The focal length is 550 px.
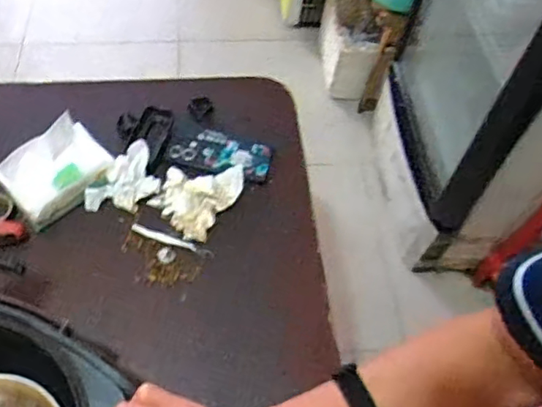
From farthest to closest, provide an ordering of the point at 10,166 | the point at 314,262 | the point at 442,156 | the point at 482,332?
the point at 442,156, the point at 314,262, the point at 10,166, the point at 482,332

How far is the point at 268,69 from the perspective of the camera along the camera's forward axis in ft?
6.430

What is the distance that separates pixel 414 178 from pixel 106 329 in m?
1.142

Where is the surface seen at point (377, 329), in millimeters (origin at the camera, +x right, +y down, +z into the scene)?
(327, 385, 1785)

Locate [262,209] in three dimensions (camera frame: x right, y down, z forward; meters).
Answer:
(-0.014, 0.008, 0.805)

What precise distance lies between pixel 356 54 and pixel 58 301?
1.338 metres

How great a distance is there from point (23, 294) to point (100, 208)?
0.158m

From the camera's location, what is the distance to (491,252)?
4.905 ft

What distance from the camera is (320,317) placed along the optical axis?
29.22 inches

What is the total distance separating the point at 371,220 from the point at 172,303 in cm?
121.5

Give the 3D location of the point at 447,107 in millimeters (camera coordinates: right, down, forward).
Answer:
(488, -269, 1556)

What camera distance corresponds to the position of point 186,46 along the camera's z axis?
1.933 m

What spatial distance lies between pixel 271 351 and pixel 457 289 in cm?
124.9

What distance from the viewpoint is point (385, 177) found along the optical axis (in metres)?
1.861

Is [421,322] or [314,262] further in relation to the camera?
[421,322]

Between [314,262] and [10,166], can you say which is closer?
[10,166]

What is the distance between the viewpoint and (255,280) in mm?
761

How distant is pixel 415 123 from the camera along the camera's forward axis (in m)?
1.605

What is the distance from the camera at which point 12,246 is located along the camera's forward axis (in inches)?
28.60

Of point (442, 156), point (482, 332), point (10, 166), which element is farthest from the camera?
point (442, 156)

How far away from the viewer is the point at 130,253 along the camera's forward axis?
2.475 ft

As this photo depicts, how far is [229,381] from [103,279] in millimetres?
209

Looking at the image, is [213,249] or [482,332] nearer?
[482,332]
